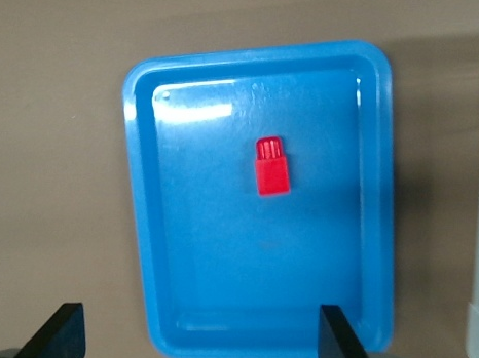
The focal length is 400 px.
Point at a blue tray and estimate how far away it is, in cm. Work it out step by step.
Position in the image: (203, 336)
Endpoints: (136, 219), (393, 195)
Apparent size = √((393 − 136)² + (219 − 195)²) = 258 px
Real size ≈ 26.4 cm
Depth = focal length × real size / apparent size = 400 × 26.4 / 258 = 40.9 cm
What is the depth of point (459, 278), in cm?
42.0
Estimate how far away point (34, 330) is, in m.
0.487
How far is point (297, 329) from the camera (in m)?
0.447
